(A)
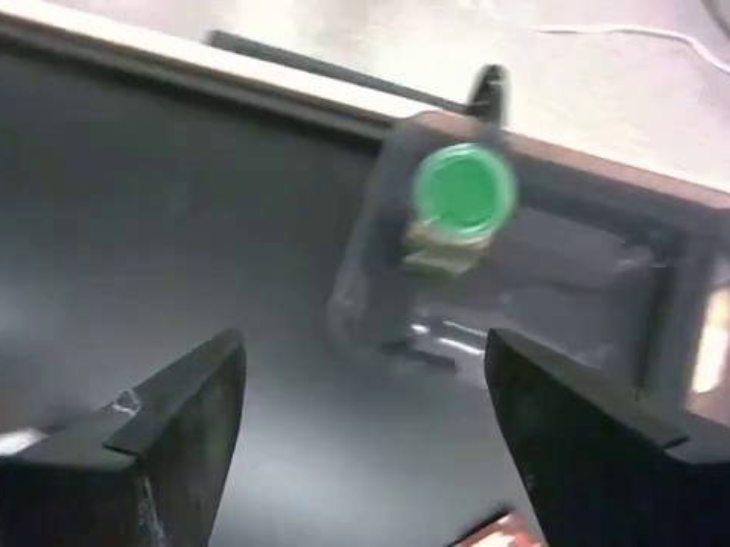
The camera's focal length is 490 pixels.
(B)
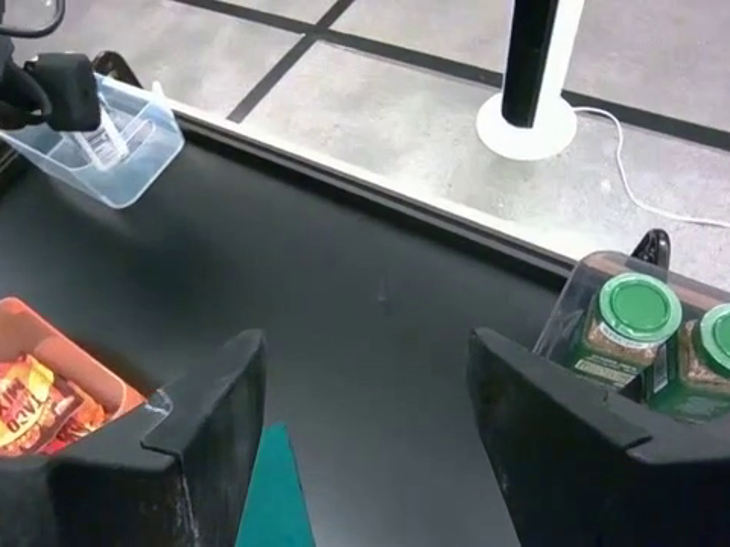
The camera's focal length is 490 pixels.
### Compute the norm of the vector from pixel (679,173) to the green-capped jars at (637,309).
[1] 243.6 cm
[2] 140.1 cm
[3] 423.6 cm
[2] 140.1 cm

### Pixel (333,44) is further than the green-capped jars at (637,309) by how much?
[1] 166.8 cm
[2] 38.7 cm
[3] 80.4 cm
[1] 166.8 cm

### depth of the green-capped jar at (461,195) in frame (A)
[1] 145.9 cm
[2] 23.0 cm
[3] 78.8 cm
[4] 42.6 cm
[2] 23.0 cm

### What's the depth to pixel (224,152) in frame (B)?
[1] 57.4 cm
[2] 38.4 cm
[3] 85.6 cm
[1] 57.4 cm

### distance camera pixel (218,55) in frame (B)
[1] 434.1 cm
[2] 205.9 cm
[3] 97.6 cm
[2] 205.9 cm

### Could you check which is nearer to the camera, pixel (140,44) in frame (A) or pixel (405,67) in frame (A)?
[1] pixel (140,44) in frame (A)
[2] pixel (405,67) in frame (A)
[1] pixel (140,44) in frame (A)

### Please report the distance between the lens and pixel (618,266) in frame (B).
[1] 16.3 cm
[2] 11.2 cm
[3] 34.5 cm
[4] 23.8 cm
[3] 34.5 cm

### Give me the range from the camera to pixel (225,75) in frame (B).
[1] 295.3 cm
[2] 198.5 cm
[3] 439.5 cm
[2] 198.5 cm

